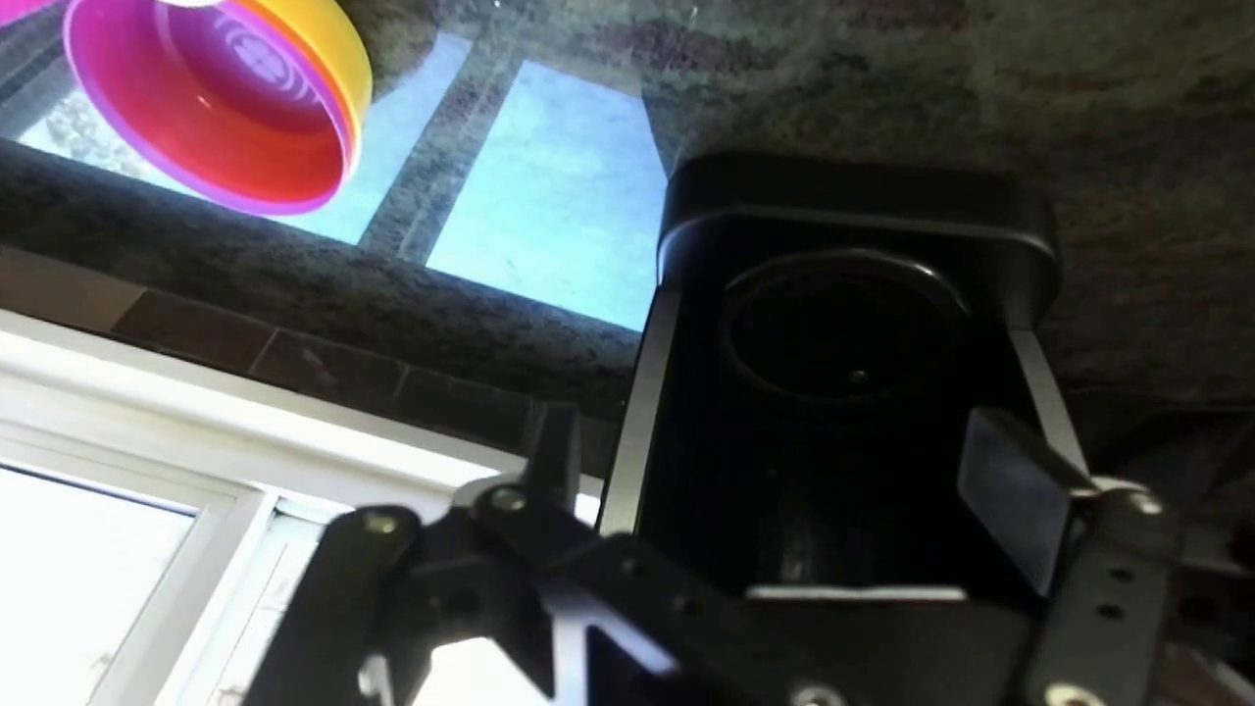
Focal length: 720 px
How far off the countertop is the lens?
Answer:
Approx. 31 cm
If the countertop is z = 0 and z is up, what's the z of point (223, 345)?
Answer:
Approx. 3 cm
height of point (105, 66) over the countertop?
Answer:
Approx. 6 cm
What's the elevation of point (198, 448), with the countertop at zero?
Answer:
Approx. 10 cm
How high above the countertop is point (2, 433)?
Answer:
Approx. 12 cm
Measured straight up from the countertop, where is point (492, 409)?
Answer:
Approx. 2 cm
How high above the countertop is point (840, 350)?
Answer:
Approx. 4 cm
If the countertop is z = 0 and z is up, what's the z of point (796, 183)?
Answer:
Approx. 2 cm
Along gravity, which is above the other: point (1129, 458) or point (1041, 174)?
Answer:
Point (1129, 458)
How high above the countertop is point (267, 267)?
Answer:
Approx. 0 cm
